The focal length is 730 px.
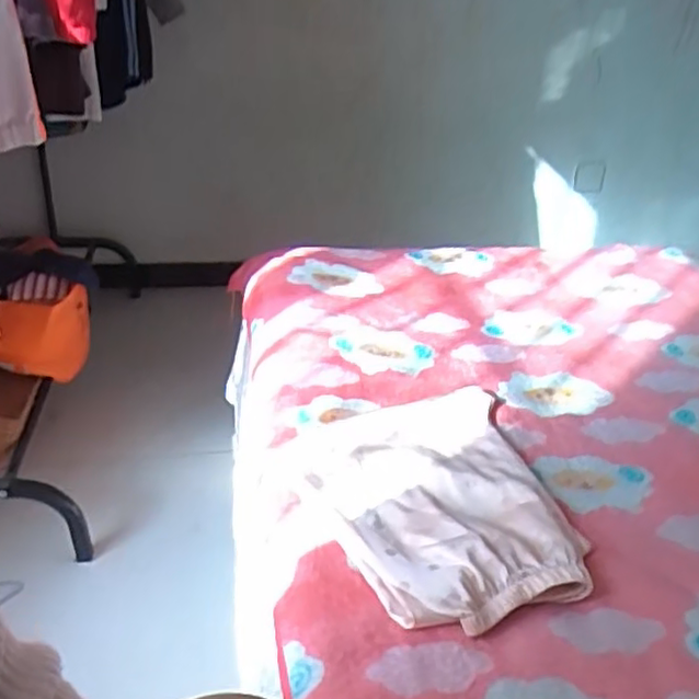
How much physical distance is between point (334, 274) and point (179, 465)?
0.500 m

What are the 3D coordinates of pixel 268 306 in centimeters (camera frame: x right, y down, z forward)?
(-13.1, -7.1, 119.3)

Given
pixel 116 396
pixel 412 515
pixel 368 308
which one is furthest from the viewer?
pixel 116 396

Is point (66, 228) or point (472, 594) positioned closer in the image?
point (472, 594)

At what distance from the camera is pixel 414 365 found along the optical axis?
1.061m

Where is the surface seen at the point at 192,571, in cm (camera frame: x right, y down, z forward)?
(-28.8, 40.6, 133.8)

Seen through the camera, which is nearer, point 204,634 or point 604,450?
point 604,450

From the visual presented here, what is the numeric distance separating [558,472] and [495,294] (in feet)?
1.432

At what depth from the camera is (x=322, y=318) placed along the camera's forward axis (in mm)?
1114

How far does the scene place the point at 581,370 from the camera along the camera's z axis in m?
1.080

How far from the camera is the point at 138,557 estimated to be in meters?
1.319

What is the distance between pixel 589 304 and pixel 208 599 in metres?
0.862

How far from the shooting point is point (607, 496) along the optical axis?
85.9 cm

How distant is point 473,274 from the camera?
4.385ft

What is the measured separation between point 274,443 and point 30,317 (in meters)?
0.649

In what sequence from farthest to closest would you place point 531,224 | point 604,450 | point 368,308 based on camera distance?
point 531,224 > point 368,308 > point 604,450

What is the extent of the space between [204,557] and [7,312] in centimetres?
56.1

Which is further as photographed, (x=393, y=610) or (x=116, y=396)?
(x=116, y=396)

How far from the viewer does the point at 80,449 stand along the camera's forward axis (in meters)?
1.483

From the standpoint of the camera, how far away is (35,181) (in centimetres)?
176.7

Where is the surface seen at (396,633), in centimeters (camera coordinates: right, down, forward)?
(4.3, 26.0, 66.8)

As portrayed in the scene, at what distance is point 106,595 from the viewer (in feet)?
4.332

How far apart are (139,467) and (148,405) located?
246mm
